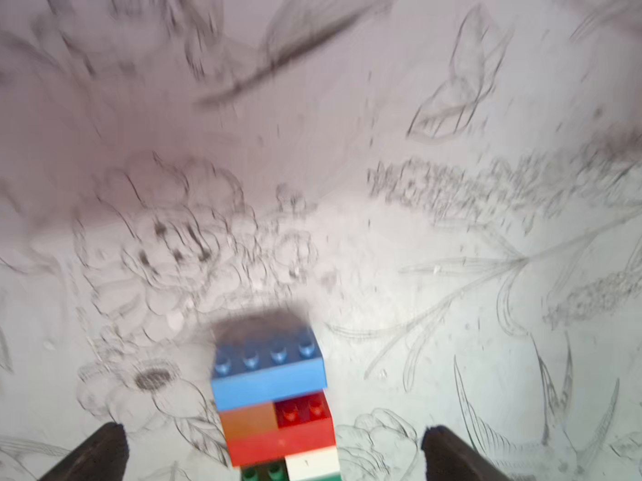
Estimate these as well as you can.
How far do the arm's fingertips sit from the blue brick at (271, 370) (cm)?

Around 7 cm, I'd say.

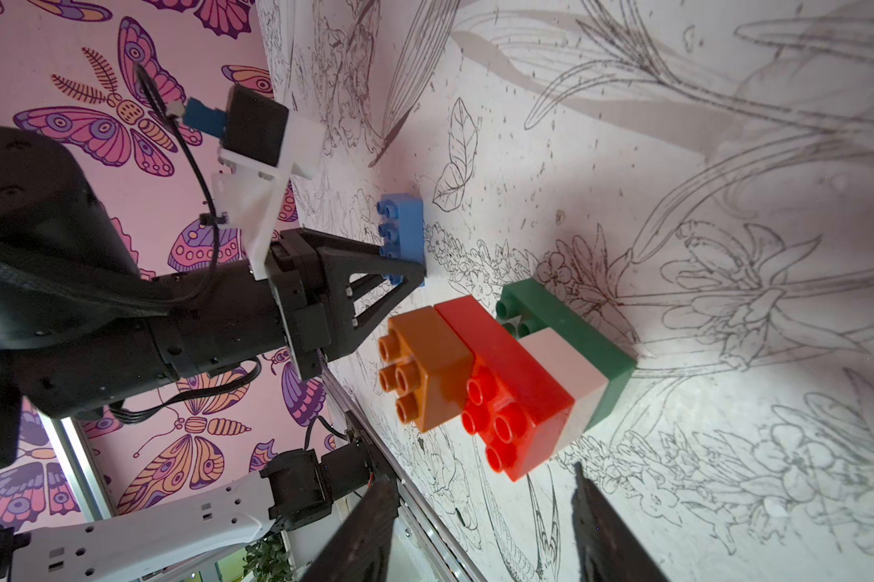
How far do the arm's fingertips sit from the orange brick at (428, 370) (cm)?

Around 4 cm, I'd say.

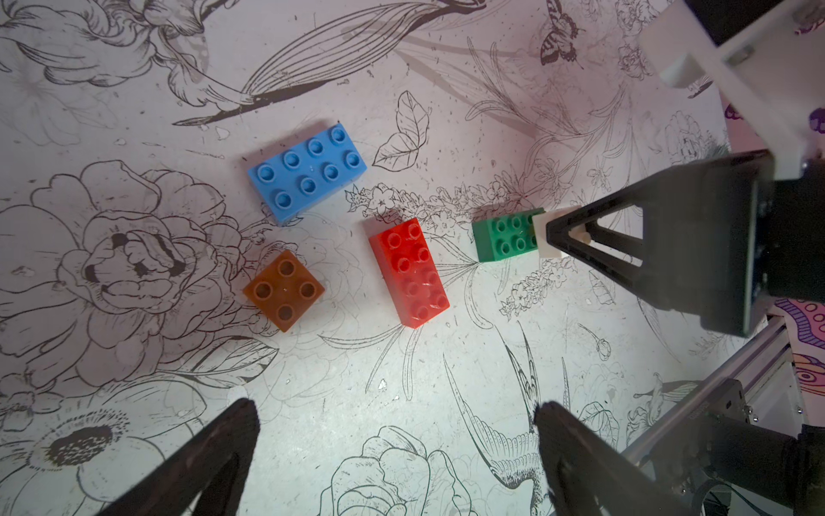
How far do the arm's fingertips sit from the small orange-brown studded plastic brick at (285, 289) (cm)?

Around 10 cm, I'd say.

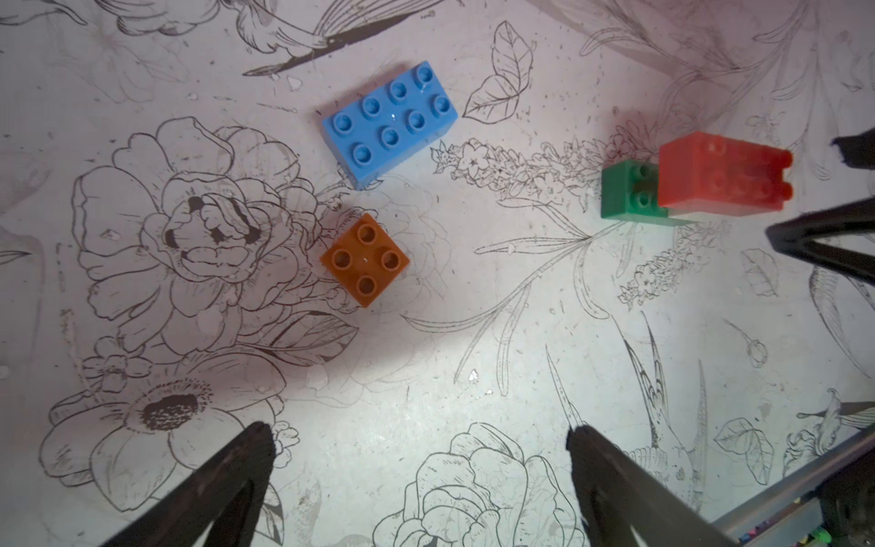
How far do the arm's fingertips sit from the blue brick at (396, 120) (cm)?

Around 14 cm, I'd say.

